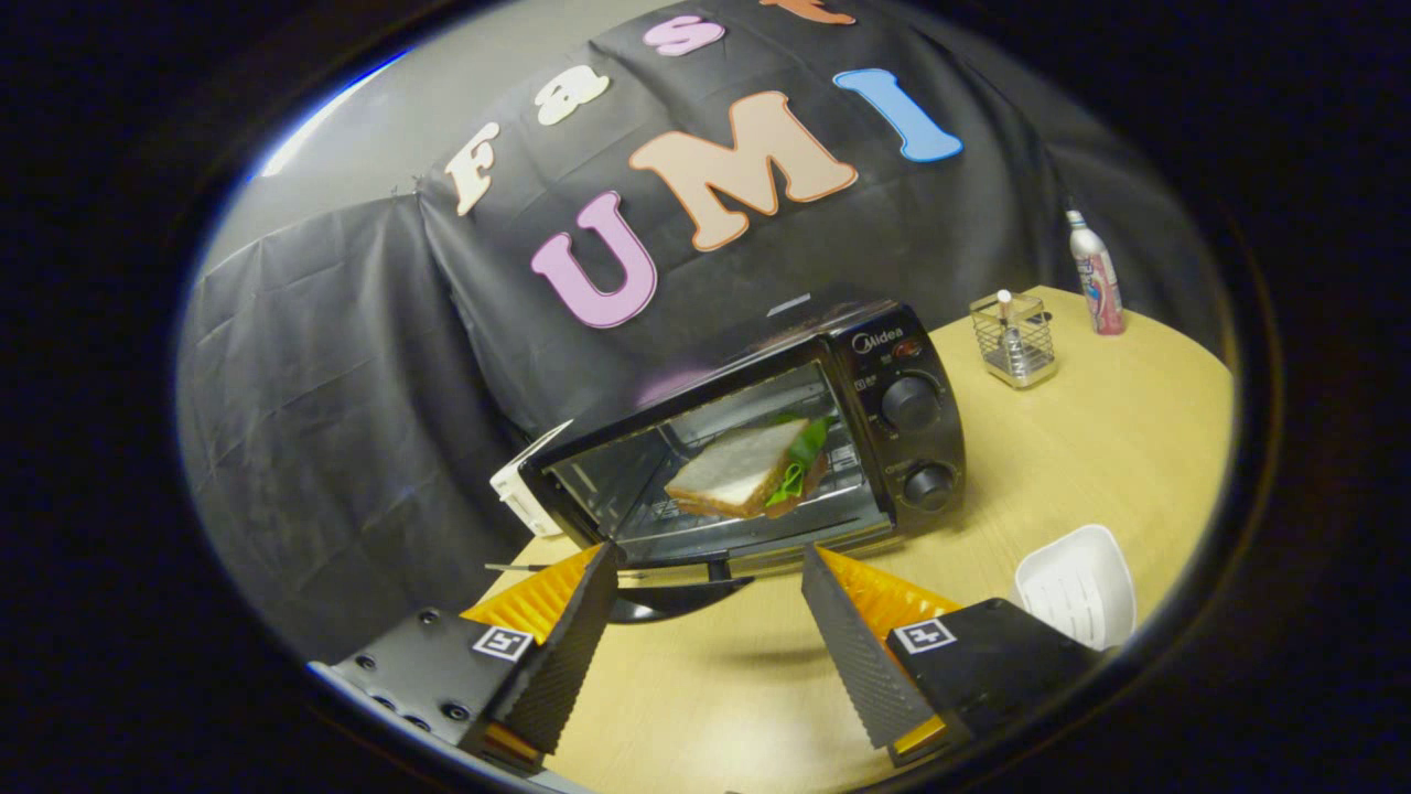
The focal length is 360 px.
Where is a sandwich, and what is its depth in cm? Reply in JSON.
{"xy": [756, 470], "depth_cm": 26.7}
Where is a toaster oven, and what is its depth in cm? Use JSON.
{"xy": [835, 362], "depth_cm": 18.9}
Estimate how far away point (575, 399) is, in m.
0.903
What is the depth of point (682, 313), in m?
0.725
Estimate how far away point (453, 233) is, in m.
0.740
